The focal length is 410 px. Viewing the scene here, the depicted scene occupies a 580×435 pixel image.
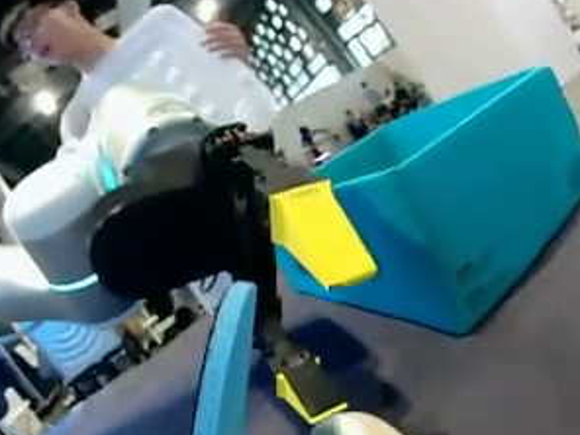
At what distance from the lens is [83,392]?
9.684 ft

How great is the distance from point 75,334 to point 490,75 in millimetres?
5732

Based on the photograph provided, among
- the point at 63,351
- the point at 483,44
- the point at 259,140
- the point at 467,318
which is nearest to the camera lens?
the point at 259,140

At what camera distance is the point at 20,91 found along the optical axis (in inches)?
215.27

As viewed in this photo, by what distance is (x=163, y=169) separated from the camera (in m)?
0.24

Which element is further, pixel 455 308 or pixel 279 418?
pixel 279 418

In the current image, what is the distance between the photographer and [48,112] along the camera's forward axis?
5.96 metres

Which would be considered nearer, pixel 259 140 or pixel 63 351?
pixel 259 140

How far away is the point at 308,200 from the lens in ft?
0.51

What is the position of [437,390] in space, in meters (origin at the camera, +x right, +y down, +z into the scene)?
(0.108, 0.112, 0.257)

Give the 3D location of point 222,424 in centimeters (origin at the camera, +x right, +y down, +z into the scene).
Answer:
(-1.5, 4.8, 8.7)

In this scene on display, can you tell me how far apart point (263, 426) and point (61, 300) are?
234 mm

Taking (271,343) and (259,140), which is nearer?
(259,140)

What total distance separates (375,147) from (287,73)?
24.226 feet

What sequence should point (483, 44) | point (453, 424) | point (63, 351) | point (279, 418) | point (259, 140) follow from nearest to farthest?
point (259, 140), point (453, 424), point (279, 418), point (63, 351), point (483, 44)

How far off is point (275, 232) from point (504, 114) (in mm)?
281

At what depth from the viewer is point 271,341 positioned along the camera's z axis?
22.6cm

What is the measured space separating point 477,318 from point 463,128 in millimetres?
146

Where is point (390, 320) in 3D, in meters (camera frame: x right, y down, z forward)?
(0.101, 0.095, 0.388)

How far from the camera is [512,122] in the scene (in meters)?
0.33

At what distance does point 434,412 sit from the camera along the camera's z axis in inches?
9.41

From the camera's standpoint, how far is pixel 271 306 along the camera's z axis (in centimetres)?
24.5

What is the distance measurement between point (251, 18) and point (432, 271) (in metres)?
8.36
